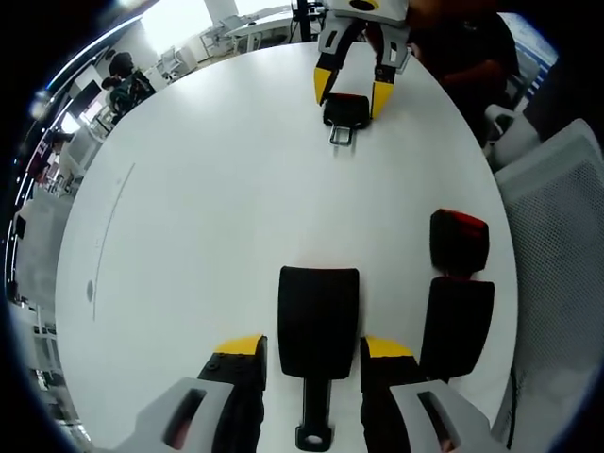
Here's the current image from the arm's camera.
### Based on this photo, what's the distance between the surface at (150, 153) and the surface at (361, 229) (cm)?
36.2 centimetres.

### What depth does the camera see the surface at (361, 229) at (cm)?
16.0 centimetres.

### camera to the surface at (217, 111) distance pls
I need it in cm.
24.4 centimetres.

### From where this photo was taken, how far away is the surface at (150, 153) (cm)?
24.5 centimetres.

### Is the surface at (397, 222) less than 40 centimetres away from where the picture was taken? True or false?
True.

